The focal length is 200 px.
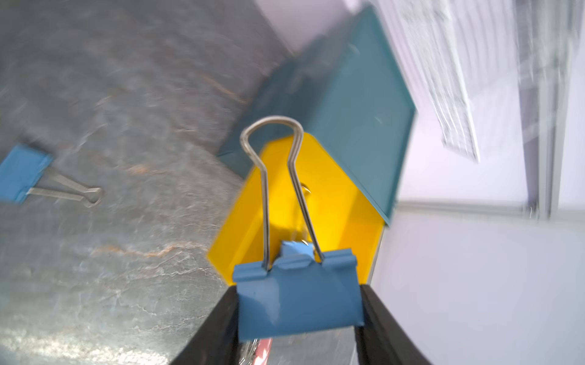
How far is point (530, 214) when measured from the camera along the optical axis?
0.553 m

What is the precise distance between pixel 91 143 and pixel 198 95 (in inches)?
5.95

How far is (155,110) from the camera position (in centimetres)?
29.3

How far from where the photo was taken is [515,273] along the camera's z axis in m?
0.535

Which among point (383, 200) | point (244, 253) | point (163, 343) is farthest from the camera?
point (163, 343)

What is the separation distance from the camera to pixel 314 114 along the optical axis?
0.612 feet

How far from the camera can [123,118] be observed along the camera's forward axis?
0.270 meters

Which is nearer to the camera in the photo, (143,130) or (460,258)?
(143,130)

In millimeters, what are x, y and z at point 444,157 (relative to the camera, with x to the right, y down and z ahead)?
(408, -56, 560)

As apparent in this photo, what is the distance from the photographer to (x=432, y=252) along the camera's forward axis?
0.667 meters

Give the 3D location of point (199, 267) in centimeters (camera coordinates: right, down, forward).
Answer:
(-15.3, 13.2, 32.8)

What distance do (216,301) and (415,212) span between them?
0.718m

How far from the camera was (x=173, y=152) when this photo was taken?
0.308 m

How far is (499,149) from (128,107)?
72.6 centimetres

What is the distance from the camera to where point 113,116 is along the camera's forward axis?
26.3cm

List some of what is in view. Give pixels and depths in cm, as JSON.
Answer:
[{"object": "blue folded-metal binder clip", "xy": [297, 311], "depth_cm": 8.0}]

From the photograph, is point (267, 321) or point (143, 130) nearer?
point (267, 321)

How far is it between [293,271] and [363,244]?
225 mm
